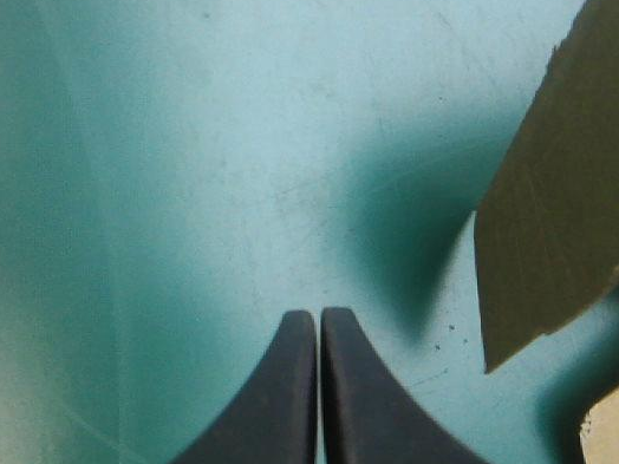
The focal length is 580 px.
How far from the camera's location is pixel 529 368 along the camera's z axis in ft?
1.079

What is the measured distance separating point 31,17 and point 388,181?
0.659ft

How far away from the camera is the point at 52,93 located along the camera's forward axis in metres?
0.287

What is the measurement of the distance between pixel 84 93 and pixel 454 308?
22.4cm

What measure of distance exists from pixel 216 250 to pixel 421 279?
0.112m

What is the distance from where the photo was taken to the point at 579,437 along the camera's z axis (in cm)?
33.0

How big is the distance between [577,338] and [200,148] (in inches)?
9.28

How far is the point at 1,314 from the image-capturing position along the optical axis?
0.894 feet

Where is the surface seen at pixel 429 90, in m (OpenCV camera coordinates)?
(0.069, -0.082, 0.333)

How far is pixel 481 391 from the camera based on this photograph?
12.65 inches

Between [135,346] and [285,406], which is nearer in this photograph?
[285,406]

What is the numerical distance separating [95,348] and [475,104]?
0.243 metres

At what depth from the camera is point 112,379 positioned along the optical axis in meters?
0.281

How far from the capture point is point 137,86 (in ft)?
0.974

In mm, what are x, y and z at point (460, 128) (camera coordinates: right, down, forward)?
(87, -60, 334)

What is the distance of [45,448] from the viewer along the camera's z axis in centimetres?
27.2

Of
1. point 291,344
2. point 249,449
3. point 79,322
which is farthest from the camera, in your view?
point 79,322

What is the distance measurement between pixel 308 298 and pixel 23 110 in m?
0.169

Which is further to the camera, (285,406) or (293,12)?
(293,12)

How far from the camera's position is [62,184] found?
11.19 inches

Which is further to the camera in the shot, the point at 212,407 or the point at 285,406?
the point at 212,407

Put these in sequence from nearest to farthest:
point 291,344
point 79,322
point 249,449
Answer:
point 249,449 < point 291,344 < point 79,322

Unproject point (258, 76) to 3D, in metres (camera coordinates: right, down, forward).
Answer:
(-0.028, -0.085, 0.312)
